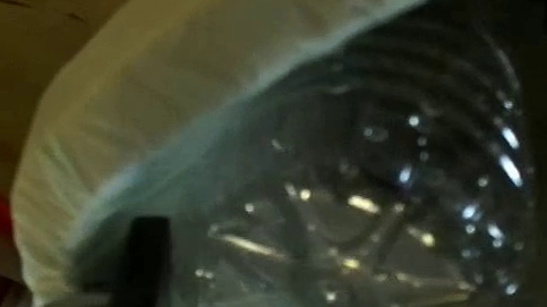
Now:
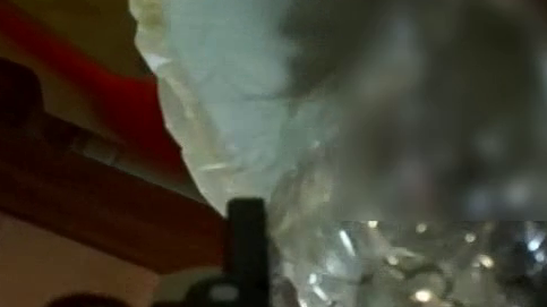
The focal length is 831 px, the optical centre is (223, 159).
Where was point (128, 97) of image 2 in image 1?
hidden
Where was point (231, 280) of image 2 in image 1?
on the gripper
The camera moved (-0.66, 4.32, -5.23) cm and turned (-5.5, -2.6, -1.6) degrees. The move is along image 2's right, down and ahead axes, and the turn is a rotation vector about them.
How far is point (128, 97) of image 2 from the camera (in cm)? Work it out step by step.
In image 1: hidden, so can't triangulate
Depth ≈ 52.2 cm
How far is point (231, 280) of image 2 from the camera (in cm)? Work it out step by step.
In image 1: it moves with the camera, so can't triangulate
Depth ≈ 12.9 cm
